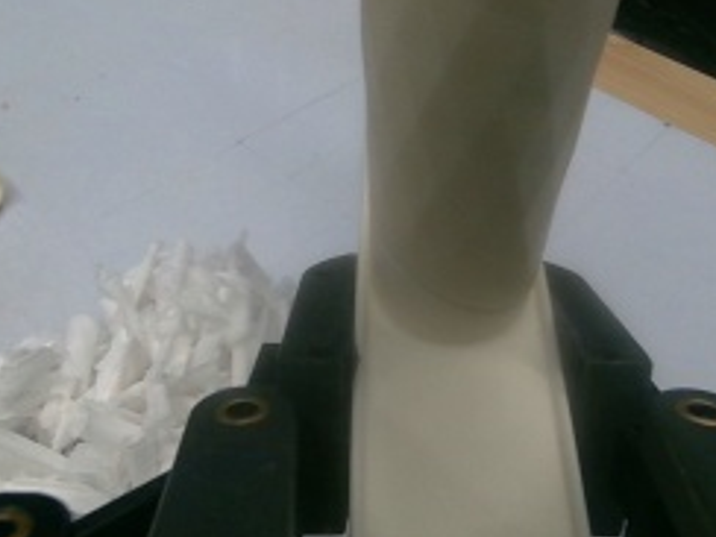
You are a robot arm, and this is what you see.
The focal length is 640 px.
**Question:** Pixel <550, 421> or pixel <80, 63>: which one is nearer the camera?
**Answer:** In the comparison between pixel <550, 421> and pixel <80, 63>, the closer to the camera is pixel <550, 421>.

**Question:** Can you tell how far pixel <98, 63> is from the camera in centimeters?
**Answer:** Measured from the camera, pixel <98, 63> is 29.5 centimetres away.

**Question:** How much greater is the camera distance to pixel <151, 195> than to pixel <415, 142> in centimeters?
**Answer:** The difference in camera distance, pixel <151, 195> minus pixel <415, 142>, is 16.1 centimetres.

